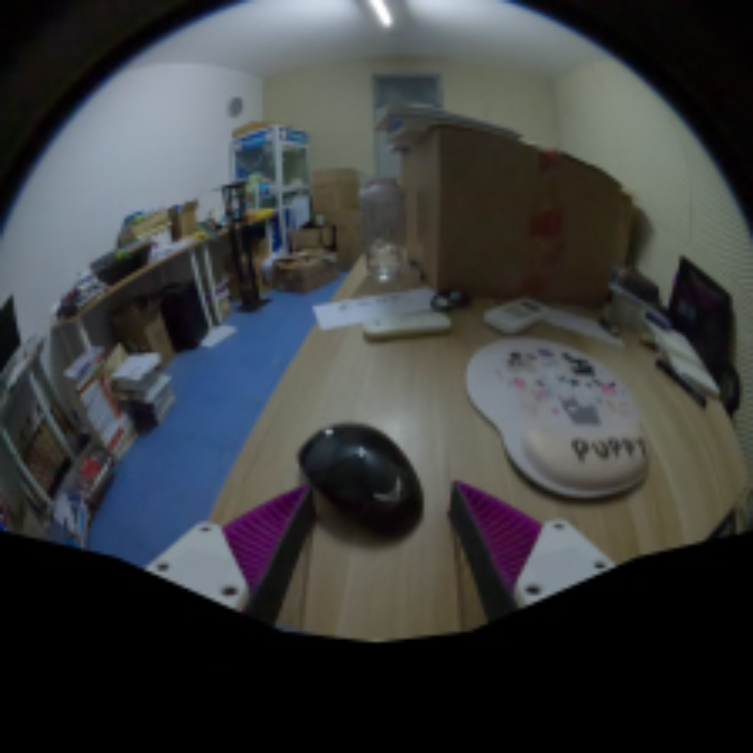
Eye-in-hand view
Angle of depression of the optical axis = 37 degrees
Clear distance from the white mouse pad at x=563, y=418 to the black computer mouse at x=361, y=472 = 8.6 centimeters
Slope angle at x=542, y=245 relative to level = 88 degrees
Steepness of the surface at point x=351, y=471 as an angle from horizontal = 20 degrees
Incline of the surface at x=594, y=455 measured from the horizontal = 4 degrees
